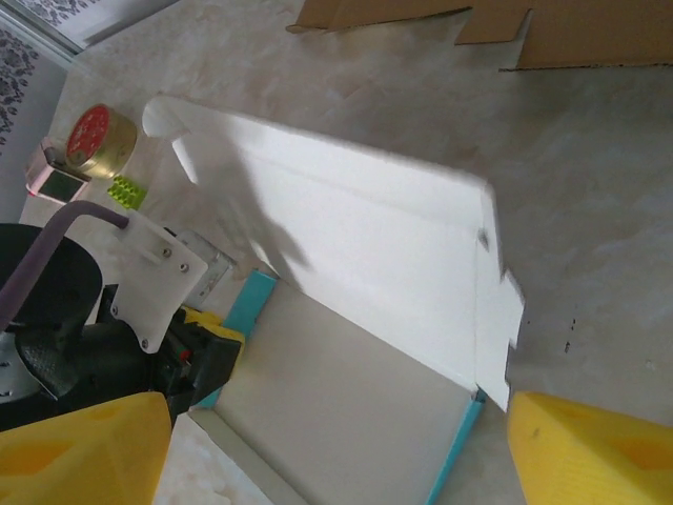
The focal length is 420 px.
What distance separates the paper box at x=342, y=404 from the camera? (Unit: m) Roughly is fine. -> Looks like 0.30 m.
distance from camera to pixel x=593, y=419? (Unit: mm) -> It's about 75 mm away.
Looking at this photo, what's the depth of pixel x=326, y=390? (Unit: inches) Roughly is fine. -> That's 12 in.
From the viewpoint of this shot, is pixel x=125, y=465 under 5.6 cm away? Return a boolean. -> false
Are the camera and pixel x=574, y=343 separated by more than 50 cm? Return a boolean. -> false
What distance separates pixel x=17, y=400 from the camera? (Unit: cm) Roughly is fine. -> Depth: 20 cm.
